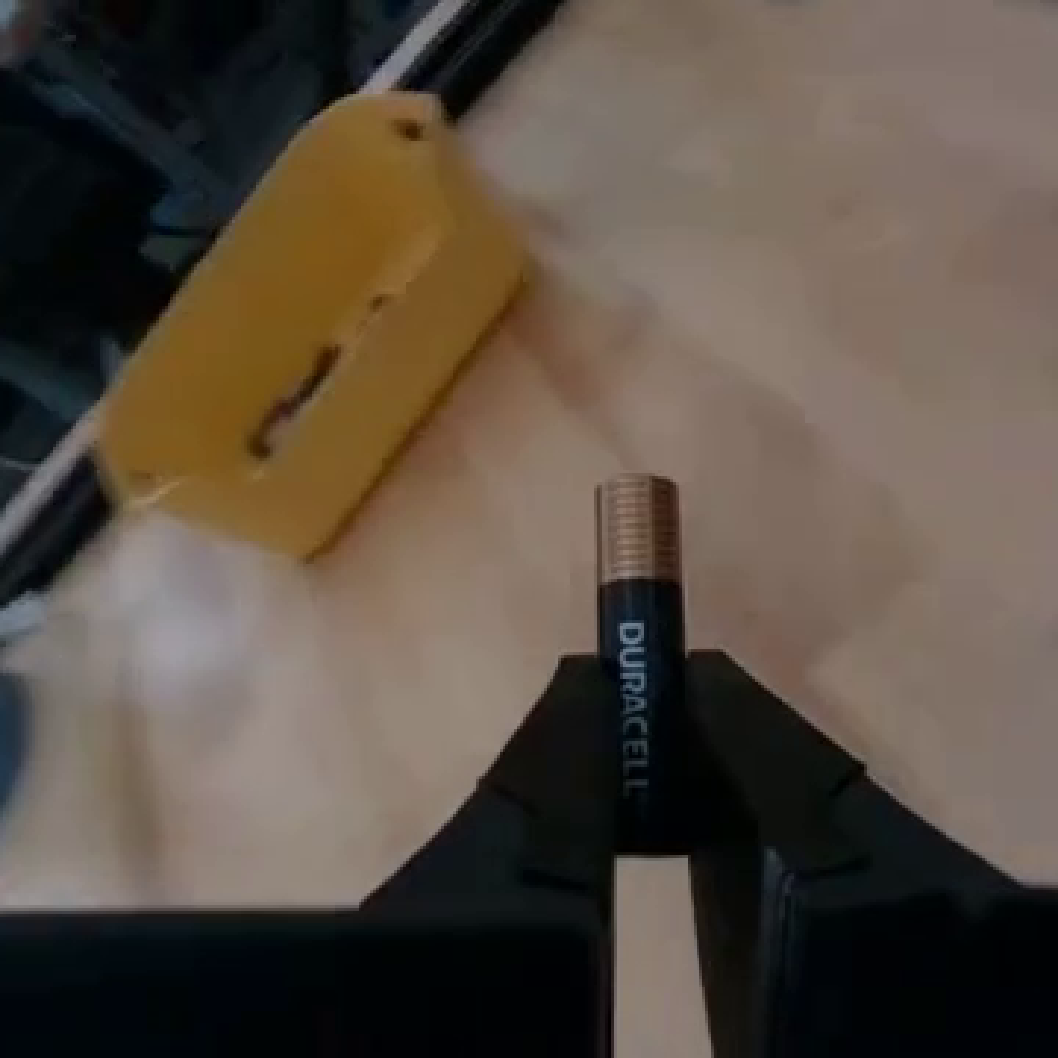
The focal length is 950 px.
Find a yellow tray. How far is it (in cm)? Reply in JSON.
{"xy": [351, 289], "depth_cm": 50.1}
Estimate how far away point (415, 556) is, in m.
0.376
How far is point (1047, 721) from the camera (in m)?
0.198
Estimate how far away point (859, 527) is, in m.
0.251
